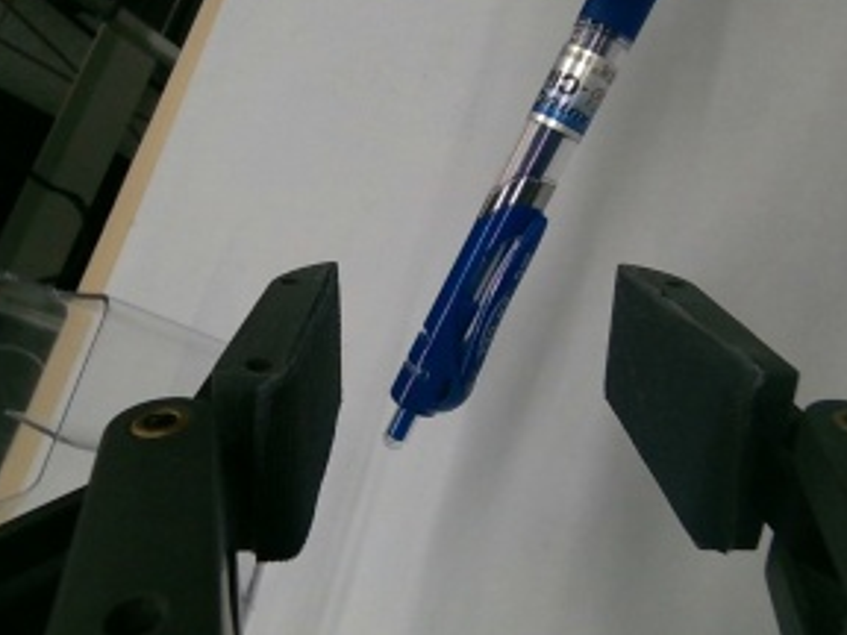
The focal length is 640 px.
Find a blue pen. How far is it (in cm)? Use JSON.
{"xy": [433, 386], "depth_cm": 13.2}
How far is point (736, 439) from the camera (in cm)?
7.4
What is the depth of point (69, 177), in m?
1.466
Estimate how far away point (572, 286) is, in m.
0.192
